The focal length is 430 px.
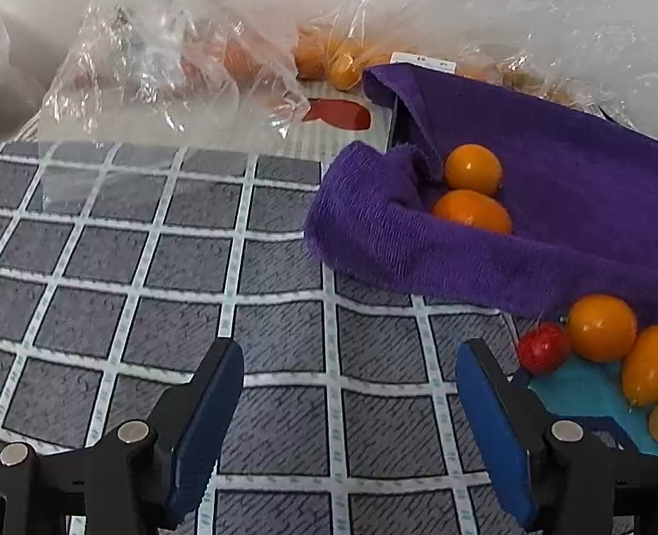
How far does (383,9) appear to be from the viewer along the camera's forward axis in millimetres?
338

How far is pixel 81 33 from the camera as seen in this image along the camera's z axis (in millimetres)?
246

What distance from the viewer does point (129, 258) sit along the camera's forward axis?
7.31 inches

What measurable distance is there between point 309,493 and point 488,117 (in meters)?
0.298

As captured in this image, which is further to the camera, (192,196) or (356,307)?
(192,196)

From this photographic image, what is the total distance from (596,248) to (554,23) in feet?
0.904

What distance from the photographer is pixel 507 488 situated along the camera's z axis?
0.220 feet

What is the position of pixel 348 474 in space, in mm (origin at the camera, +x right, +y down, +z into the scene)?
(6, 68, 130)

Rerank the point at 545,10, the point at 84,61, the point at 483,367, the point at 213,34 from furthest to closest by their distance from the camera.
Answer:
the point at 545,10, the point at 213,34, the point at 84,61, the point at 483,367

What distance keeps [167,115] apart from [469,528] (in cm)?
26.1

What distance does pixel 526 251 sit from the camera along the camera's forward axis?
0.171 metres

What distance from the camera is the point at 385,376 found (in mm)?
163

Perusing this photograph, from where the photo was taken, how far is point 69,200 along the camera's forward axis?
0.202m

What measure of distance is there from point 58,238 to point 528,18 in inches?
17.33

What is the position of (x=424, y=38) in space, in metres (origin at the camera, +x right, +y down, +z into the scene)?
(0.086, -0.207, 0.346)

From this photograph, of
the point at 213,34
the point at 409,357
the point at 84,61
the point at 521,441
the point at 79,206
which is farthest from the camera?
the point at 213,34

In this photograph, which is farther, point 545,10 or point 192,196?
point 545,10

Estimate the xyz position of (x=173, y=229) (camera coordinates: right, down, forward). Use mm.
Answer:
(-76, -18, 202)

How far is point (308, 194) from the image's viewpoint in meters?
0.231

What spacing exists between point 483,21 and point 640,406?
1.184ft

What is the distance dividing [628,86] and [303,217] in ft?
1.293

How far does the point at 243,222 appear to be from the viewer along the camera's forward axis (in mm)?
210

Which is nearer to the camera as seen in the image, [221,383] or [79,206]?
[221,383]
